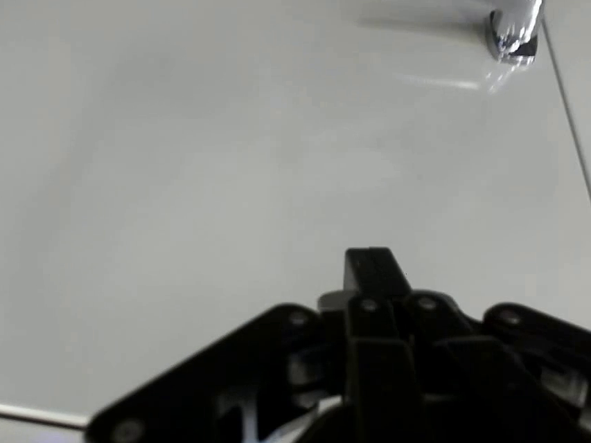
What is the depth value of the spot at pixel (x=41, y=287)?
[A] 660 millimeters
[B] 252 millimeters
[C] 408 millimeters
B
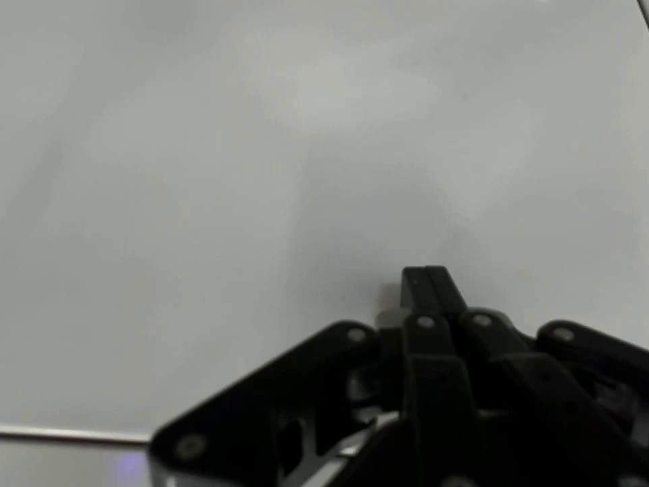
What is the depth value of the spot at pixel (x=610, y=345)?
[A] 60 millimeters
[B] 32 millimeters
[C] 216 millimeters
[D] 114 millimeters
D
